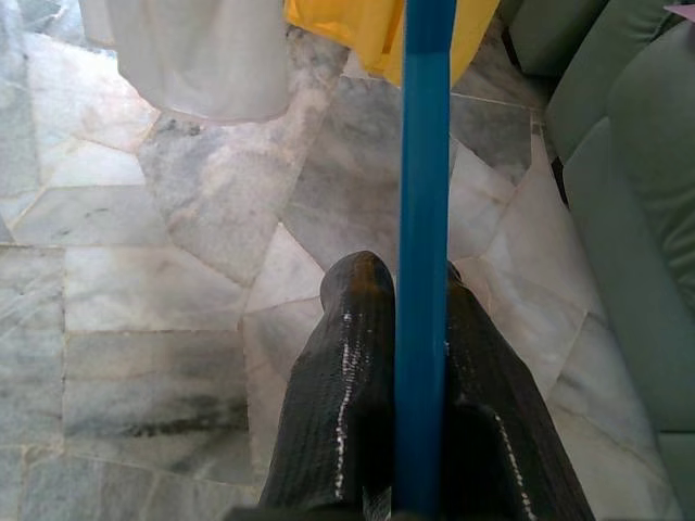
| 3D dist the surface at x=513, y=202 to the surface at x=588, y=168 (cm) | 16.4 |
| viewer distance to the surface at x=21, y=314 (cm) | 70.4 |
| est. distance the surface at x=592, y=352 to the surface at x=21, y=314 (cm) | 103.3 |
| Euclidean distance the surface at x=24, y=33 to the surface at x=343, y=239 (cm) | 80.9 |
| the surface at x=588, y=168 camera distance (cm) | 87.6 |
